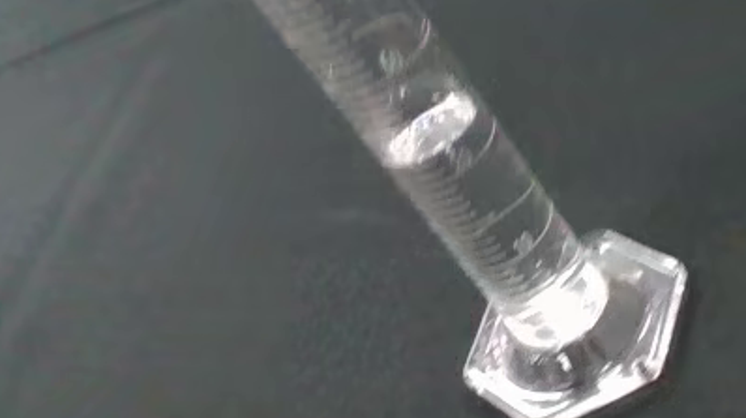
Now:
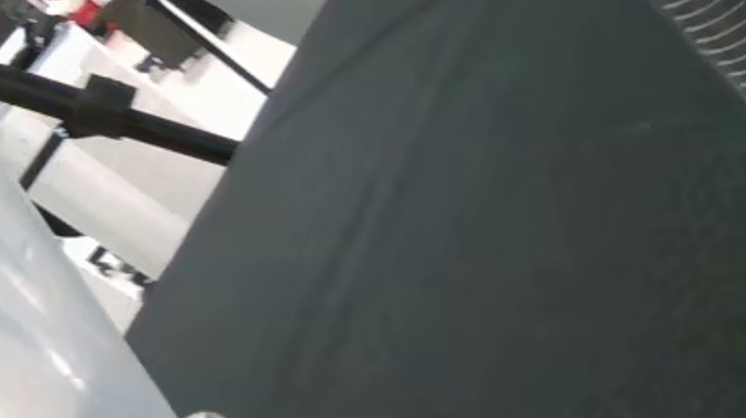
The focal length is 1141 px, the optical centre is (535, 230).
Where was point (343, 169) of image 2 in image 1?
[27, 179]
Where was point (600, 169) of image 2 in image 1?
[308, 246]
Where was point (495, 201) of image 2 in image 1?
[202, 253]
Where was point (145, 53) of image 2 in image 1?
out of view
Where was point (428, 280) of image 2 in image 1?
[129, 317]
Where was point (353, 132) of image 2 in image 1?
[38, 140]
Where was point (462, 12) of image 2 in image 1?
[166, 43]
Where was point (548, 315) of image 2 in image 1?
[254, 374]
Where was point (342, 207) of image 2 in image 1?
[26, 220]
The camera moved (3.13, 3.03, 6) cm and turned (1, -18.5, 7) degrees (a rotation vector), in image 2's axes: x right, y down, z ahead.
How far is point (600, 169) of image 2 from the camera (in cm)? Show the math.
Same point in image 1: (308, 246)
Lens distortion: small
Without the rotation = (308, 246) rotated by (-1, 18.5, -7) degrees = (684, 271)
Disparity in y = 271 − 169 = 102 px
Pixels from centre = 271 − 230 = 41 px
Depth = (focal length × move down − pixels from centre × move ahead) / disparity = (1141 × 3.03 − 41 × 6) / 102 = (3457.23 − 246) / 102 = 3211.23 / 102 = 31.5 cm
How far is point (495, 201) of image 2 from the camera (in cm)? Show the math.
Same point in image 1: (202, 253)
Lens distortion: small
Without the rotation = (202, 253) rotated by (-1, 18.5, -7) degrees = (585, 289)
Disparity in x = 585 − 495 = 90 px
Pixels from centre = 585 − 535 = 50 px
Depth = (focal length × move right − pixels from centre × move ahead) / disparity = (1141 × 3.13 − 50 × 6) / 90 = (3571.33 − 300) / 90 = 3271.33 / 90 = 36.3 cm
